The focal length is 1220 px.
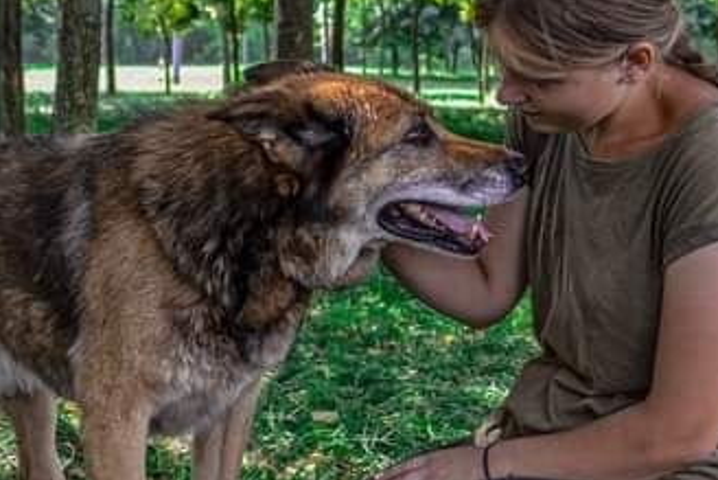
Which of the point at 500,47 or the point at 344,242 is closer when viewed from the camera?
the point at 500,47

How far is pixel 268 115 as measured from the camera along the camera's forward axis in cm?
349

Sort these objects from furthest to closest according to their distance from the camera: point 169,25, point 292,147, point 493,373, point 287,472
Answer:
point 169,25
point 493,373
point 287,472
point 292,147

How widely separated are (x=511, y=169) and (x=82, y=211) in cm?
138

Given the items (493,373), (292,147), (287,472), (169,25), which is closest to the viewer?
(292,147)

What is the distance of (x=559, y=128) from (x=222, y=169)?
1.07 m

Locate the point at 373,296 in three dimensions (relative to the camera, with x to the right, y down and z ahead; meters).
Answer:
(0.10, 0.39, 8.41)

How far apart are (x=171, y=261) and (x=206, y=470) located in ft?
2.62

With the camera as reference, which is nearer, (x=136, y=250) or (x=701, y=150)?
(x=701, y=150)

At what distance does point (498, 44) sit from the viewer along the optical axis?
304cm

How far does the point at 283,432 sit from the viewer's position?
548cm

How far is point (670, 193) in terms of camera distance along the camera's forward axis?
9.73 ft

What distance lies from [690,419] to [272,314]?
53.2 inches

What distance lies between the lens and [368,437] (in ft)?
17.6

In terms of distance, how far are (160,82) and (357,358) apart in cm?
5145

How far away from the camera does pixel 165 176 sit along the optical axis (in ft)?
12.3

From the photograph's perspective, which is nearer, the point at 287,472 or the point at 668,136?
the point at 668,136

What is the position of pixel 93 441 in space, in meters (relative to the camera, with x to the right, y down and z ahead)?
(-0.80, 0.60, 3.70)

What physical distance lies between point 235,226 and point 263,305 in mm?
256

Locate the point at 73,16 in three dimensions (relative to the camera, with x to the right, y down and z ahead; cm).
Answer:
(-210, -165, 900)

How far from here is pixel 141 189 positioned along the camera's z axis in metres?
3.78

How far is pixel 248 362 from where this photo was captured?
3747 mm

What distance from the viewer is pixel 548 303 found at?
3.35 metres
